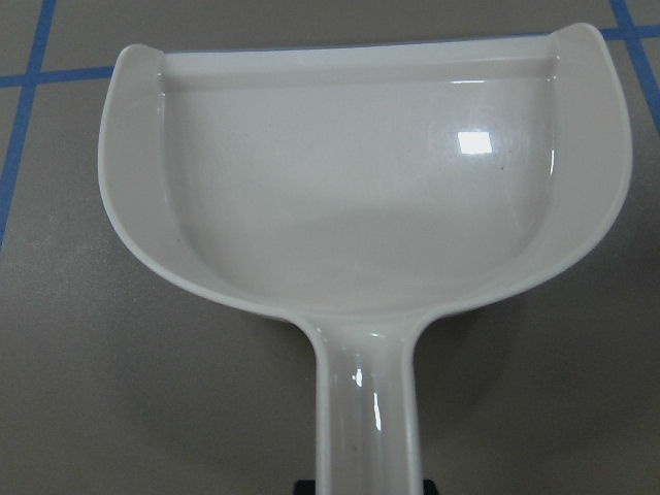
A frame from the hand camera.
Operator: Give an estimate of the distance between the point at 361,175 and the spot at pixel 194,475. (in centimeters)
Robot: ~16.6 cm
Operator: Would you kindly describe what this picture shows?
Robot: The picture shows a glossy, pale scoop-like object with raised sides and a narrow stem, lying on a grey surface marked with blue lines.
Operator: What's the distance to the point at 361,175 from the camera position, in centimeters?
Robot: ~25.0 cm
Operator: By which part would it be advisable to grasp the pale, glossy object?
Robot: By its narrow stem.
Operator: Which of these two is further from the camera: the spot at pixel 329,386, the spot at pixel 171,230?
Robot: The spot at pixel 171,230
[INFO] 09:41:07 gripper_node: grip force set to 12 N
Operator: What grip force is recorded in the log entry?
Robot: 12 N
